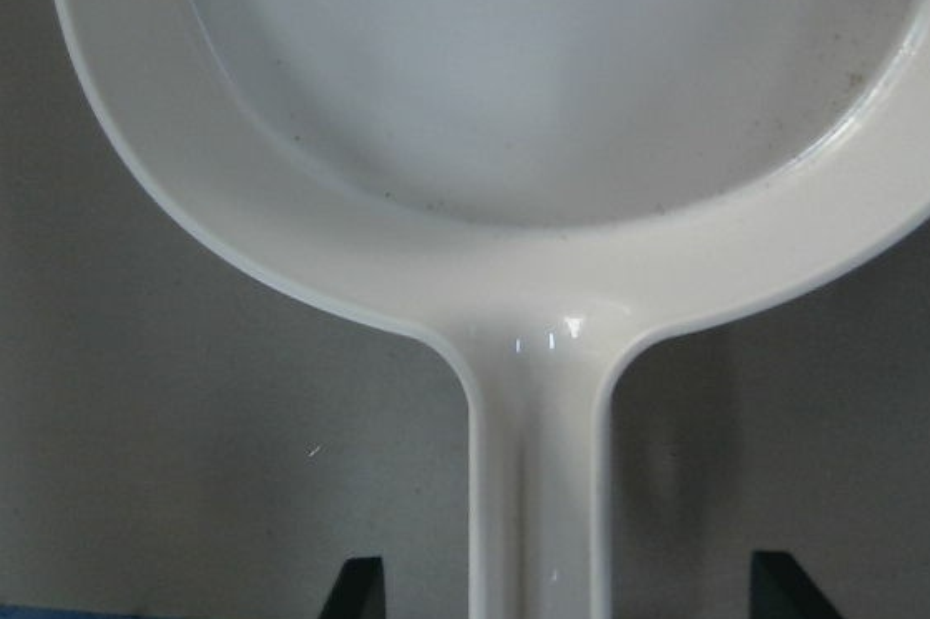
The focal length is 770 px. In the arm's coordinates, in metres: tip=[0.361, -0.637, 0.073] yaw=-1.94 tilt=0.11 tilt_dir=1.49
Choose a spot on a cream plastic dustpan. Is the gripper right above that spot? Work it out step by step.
Cream plastic dustpan: at (520, 77)
Where the gripper would land: (568, 508)
Offset right in the picture ≈ -0.012 m
Offset up in the picture ≈ 0.112 m
Picture right, in the arm's axes = (cos(yaw), sin(yaw)) = (cos(-1.94), sin(-1.94)) = (-0.361, -0.933)
Picture up, in the arm's axes = (-sin(yaw), cos(yaw)) = (0.933, -0.361)
Move = offset right * picture right + offset up * picture up = -0.012 * (-0.361, -0.933) + 0.112 * (0.933, -0.361) = (0.109, -0.029) m
New position = tip + move = (0.361, -0.637) + (0.109, -0.029) = (0.470, -0.666) m
Distance to move = sqrt(0.109^2 + (-0.029)^2) = 0.113 m
Lined up (within 0.02 m)? 0.113 >= 0.02, so no
